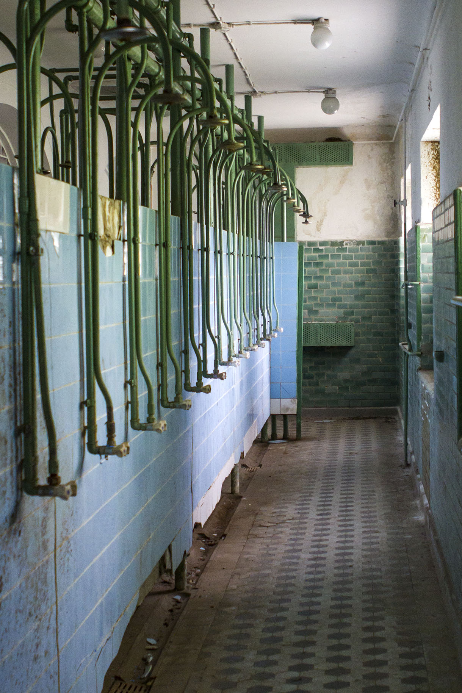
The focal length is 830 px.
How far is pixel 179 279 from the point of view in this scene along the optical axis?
4264 mm

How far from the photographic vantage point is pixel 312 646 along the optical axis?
391 cm

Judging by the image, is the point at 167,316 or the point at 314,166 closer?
the point at 167,316

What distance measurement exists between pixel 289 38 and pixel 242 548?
3578 millimetres

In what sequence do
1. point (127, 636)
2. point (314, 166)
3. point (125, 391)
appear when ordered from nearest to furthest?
point (125, 391) < point (127, 636) < point (314, 166)

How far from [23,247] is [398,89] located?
6.31m

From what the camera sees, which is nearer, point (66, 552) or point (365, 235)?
point (66, 552)

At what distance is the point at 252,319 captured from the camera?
7.04 meters

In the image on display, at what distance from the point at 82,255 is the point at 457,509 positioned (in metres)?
2.30

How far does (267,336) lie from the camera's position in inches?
301

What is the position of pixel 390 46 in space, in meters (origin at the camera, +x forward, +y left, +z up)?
(6.15, -1.20, 2.27)

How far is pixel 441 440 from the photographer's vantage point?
479 centimetres

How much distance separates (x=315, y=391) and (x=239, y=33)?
5804 millimetres

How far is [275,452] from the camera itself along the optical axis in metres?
8.35

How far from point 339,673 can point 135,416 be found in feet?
4.81

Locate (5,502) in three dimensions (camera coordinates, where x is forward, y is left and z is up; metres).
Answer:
(2.16, 0.58, -0.40)

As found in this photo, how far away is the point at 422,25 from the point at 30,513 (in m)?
4.62

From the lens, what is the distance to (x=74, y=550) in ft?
8.87

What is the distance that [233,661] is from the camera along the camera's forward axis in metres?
3.79

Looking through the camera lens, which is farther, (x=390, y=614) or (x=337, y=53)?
(x=337, y=53)

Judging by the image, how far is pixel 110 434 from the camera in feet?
9.28

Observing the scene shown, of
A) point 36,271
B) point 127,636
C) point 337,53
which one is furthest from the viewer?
point 337,53

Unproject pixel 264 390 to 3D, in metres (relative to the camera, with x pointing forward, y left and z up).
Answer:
(8.31, -0.34, -0.43)
